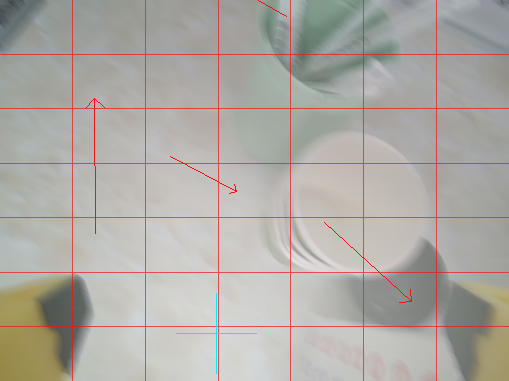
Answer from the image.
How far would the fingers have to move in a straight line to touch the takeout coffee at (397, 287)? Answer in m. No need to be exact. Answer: 0.29 m.
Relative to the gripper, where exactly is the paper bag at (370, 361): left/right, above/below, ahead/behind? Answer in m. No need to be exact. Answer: 0.06 m right / 0.12 m down / 0.07 m forward.
